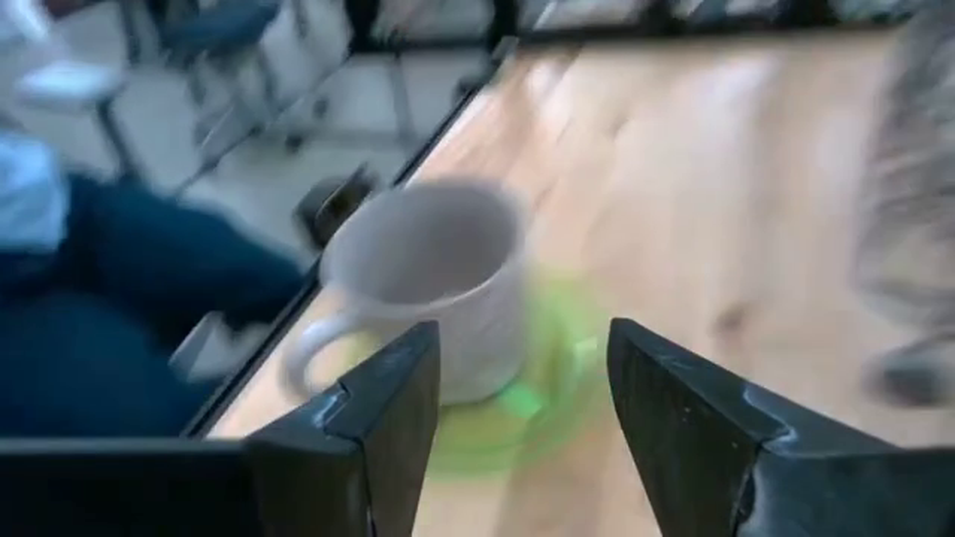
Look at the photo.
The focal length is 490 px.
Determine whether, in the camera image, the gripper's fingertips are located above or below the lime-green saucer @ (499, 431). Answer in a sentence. The gripper's fingertips appear above the lime-green saucer @ (499, 431) in the camera image.
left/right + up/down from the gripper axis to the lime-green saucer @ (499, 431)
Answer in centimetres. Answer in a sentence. Move the gripper 0.3 centimeters right and 12.1 centimeters down.
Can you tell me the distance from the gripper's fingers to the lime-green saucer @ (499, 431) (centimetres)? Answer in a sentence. The fingertips are 17.1 centimeters from the lime-green saucer.
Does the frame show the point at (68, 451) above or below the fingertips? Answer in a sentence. In the frame, the point at (68, 451) is below the fingertips.
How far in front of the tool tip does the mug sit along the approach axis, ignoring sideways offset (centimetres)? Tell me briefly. The mug: 18.4 centimeters.
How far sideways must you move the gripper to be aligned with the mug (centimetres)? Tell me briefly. 4.2 centimeters left, more or less.
